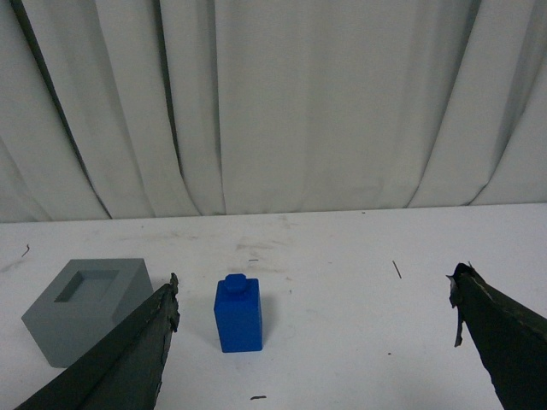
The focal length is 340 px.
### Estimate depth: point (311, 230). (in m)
0.595 meters

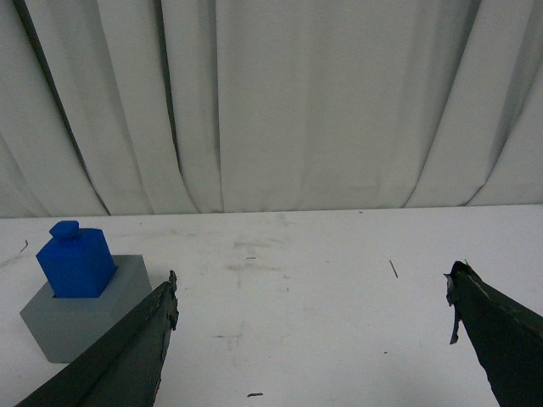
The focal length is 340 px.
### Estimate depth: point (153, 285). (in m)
0.479 meters

